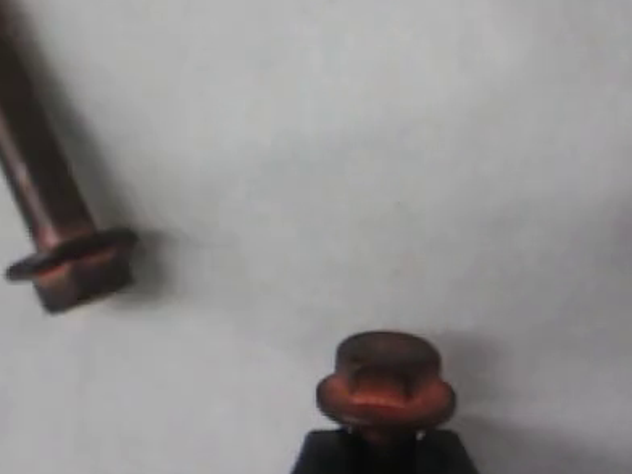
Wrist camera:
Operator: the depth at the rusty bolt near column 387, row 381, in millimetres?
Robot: 103mm.
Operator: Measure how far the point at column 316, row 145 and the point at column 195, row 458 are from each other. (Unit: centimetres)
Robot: 6cm
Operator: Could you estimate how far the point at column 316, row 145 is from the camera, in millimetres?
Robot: I'd say 122mm.
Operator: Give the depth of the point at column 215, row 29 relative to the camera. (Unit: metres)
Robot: Around 0.12m.
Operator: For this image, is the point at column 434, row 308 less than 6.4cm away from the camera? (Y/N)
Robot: N
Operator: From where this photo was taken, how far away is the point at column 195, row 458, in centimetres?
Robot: 14cm from the camera.
